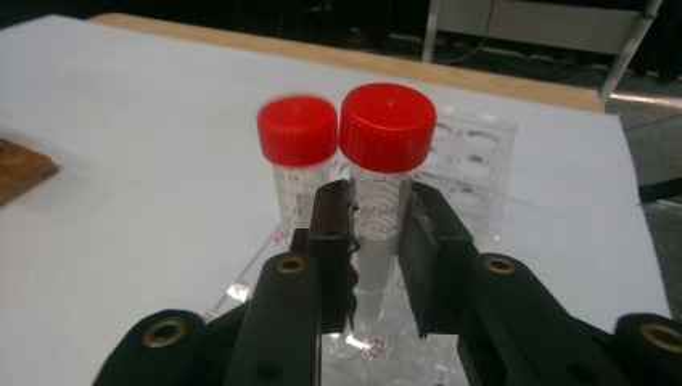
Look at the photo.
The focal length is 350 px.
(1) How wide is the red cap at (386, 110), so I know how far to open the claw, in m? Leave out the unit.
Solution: 0.016
